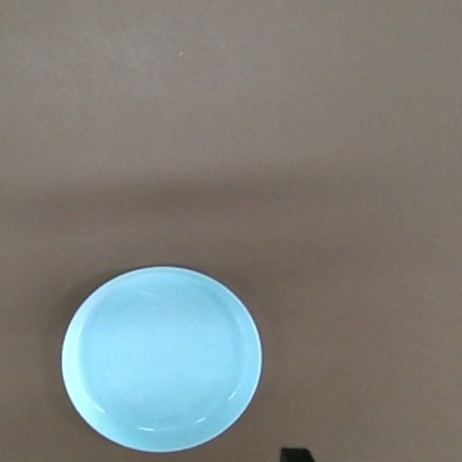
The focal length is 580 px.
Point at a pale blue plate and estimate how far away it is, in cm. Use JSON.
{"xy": [162, 356], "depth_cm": 54.4}
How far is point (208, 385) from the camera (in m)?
0.55
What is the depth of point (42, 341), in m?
0.54
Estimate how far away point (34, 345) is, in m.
0.54
